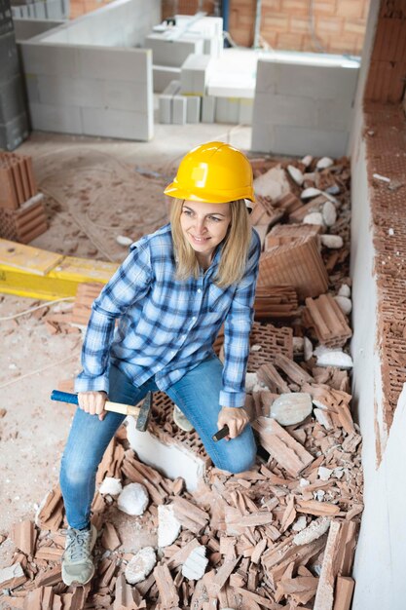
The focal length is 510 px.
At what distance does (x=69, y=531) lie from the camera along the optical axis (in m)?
2.49

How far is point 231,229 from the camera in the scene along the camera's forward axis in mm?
2172

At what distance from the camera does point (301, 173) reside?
5.72 meters

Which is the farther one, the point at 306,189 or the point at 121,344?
the point at 306,189

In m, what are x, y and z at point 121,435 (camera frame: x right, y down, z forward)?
(-0.50, 0.80, 3.14)

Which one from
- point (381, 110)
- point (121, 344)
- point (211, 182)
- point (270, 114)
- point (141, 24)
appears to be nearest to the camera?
point (211, 182)

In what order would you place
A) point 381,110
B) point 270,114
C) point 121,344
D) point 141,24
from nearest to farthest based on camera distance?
point 121,344, point 381,110, point 270,114, point 141,24

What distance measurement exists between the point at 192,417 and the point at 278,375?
67 centimetres

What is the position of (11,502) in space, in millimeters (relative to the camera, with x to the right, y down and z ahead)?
(-1065, 1095, 2846)

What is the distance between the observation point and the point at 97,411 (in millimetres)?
2318

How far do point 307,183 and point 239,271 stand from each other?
362 centimetres

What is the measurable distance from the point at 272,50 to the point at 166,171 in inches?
284

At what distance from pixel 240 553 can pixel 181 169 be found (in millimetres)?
1718

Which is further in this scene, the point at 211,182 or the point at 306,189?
the point at 306,189

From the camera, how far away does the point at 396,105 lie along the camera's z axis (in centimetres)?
546

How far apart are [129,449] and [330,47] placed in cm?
1194

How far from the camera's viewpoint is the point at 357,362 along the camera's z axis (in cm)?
298

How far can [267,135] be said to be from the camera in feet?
23.7

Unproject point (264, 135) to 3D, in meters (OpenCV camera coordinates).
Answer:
(0.86, -2.38, 7.23)

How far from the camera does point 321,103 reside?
6.84 meters

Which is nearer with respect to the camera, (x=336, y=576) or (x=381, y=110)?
(x=336, y=576)

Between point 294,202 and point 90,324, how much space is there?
327 centimetres

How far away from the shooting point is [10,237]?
198 inches
